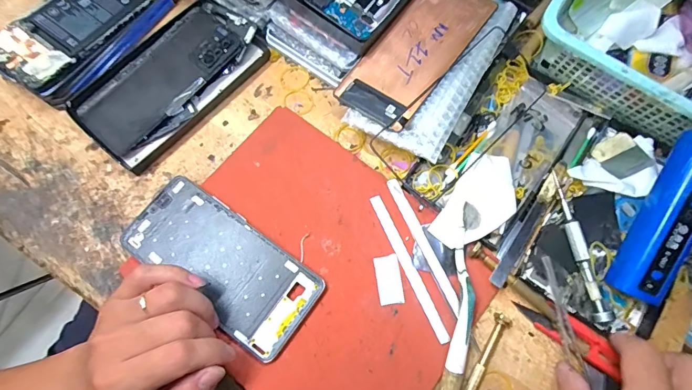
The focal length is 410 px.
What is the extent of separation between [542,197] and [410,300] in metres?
0.14

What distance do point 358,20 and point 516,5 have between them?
149 millimetres

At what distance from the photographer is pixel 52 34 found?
37.7 centimetres

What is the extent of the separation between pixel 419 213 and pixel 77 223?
0.29m

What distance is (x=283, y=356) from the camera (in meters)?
0.31

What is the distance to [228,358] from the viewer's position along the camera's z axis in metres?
0.28

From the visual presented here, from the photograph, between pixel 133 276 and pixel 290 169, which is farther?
pixel 290 169

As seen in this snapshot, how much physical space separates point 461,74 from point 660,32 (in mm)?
182

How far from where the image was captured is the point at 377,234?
34.6cm

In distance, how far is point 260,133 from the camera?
0.38 m

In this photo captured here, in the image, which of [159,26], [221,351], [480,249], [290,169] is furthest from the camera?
[159,26]

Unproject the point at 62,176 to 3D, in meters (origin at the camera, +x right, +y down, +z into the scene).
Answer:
(-0.253, -0.016, 0.361)

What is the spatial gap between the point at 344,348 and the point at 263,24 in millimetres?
309

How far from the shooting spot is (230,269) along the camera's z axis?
328 millimetres

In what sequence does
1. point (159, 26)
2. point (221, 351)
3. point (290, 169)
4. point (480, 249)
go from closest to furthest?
point (221, 351) < point (480, 249) < point (290, 169) < point (159, 26)

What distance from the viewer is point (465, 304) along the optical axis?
0.31 meters

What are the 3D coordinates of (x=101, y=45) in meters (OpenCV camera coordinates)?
(-0.233, -0.142, 0.386)

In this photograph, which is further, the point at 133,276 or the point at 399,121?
the point at 399,121

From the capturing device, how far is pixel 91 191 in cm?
35.8

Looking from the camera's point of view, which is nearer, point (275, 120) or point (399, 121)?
point (399, 121)

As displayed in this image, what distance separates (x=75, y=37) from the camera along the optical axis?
382mm

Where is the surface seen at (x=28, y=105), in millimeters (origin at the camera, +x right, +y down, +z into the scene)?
(-298, -84, 381)

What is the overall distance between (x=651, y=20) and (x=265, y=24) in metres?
0.35
